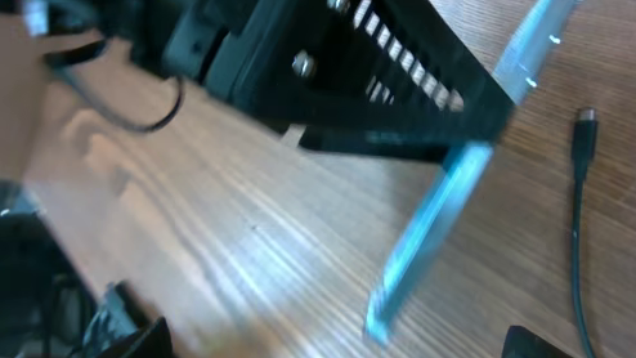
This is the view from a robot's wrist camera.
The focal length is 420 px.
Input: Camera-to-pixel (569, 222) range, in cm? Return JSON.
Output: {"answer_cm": 24}
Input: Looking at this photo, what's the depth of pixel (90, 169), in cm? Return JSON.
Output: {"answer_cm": 62}
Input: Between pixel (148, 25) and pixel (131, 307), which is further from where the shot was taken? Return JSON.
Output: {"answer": "pixel (131, 307)"}
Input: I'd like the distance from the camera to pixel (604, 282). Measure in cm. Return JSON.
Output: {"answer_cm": 23}
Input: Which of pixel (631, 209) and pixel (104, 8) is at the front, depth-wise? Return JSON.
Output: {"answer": "pixel (104, 8)"}
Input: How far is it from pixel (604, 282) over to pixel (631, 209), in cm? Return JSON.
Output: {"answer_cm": 4}
